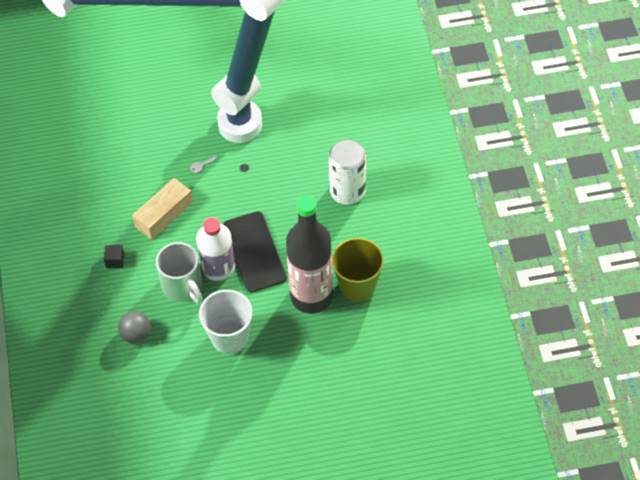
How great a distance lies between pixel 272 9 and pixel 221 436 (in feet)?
2.355

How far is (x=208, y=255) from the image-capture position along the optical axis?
8.443ft

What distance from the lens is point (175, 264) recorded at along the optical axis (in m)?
2.647

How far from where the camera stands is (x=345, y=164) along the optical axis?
2.624 metres

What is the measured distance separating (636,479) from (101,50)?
4.752ft

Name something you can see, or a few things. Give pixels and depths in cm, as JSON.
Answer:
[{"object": "ball", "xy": [134, 327], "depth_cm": 253.9}, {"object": "block", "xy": [114, 256], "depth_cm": 264.1}]

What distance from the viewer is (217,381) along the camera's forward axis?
2540 millimetres

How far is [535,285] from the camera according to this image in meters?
3.426

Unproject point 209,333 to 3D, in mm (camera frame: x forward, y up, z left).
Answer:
(2499, -159, 187)

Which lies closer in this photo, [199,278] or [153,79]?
[199,278]

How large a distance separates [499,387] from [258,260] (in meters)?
0.489

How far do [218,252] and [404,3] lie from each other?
0.734m

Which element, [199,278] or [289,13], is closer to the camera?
[199,278]

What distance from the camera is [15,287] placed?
264.8cm

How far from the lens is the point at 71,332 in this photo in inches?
102.26

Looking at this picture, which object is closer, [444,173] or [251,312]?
[251,312]

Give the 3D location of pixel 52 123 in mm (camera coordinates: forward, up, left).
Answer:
(2838, 224, 515)

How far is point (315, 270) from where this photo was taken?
2.479 m
